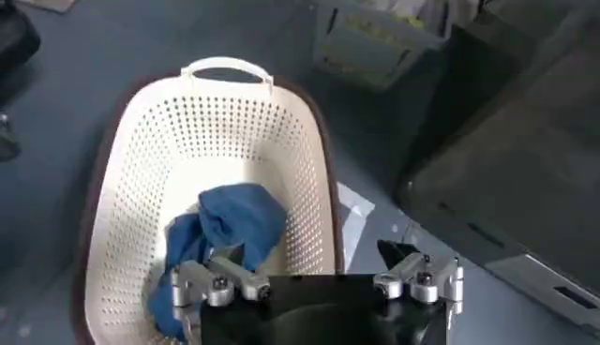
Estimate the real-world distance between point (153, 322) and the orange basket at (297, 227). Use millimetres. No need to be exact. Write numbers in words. No orange basket in this image
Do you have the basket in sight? Yep
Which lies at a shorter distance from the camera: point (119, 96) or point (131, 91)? Point (131, 91)
